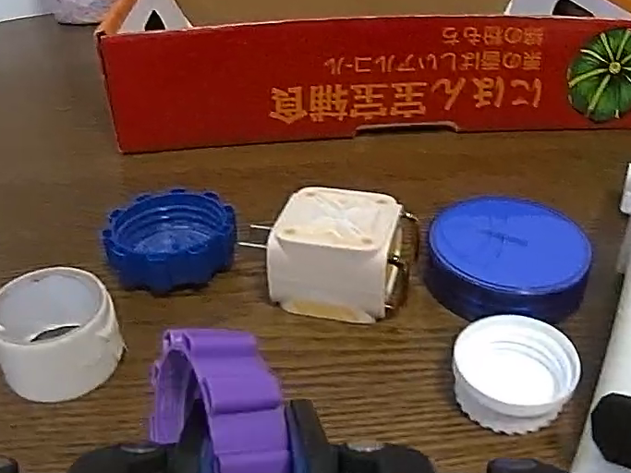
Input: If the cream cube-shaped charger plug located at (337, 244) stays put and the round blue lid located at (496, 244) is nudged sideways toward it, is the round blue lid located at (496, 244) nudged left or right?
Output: left
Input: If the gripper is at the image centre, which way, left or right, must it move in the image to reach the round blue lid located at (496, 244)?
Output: right
